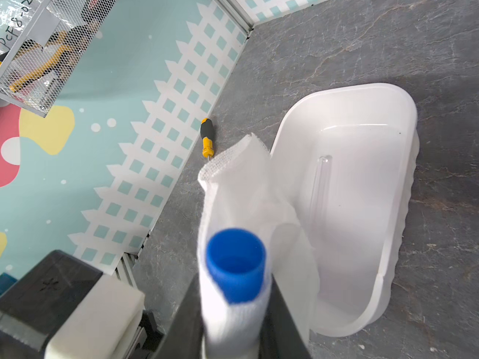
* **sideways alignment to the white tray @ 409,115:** right by 17 centimeters
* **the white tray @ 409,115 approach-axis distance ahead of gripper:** 17 centimeters
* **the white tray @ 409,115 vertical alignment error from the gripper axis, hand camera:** up by 1 centimeter
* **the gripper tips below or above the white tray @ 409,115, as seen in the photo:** below
